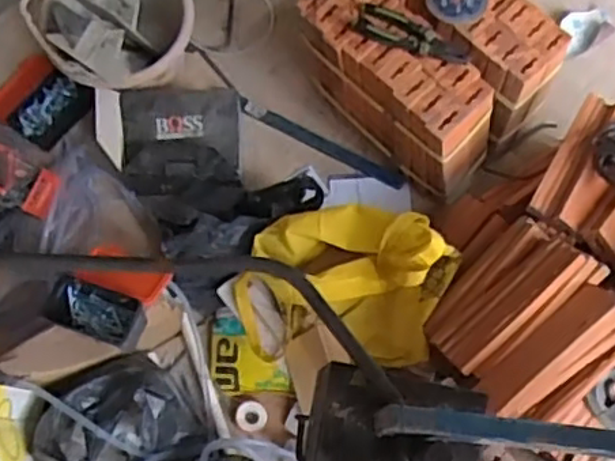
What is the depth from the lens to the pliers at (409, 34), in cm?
122.8
